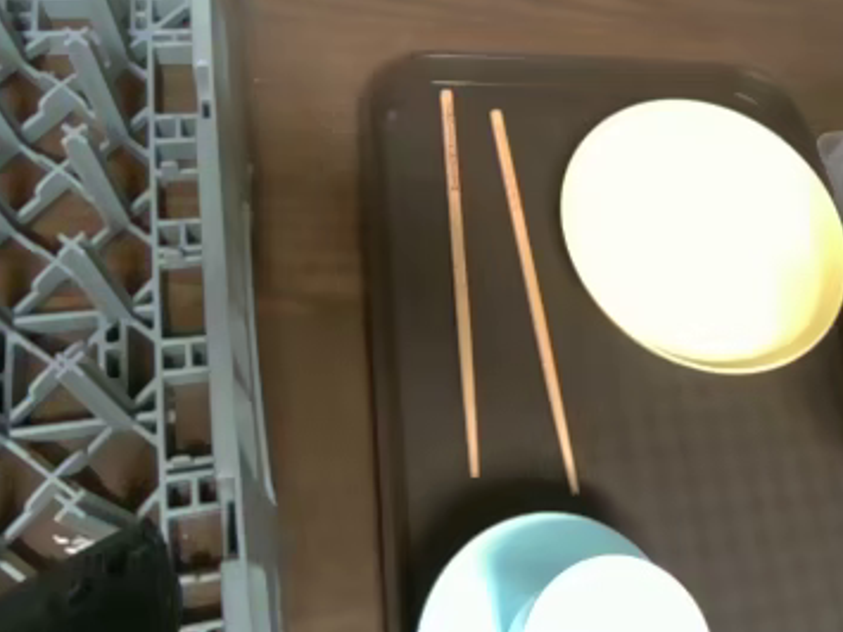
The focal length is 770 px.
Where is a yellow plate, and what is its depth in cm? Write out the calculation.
Location: (701, 224)
Edge pixels: (596, 128), (814, 346)
Apparent span = sqrt((814 - 596)**2 + (346 - 128)**2) = 308 px
True span ~ 18.6 cm
Depth = focal length * true span / apparent span = 770 * 18.6 / 308 = 46.5 cm
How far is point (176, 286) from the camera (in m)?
0.40
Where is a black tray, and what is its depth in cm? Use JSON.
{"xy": [727, 464], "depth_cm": 42.9}
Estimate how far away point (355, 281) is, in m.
0.43
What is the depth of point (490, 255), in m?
0.45
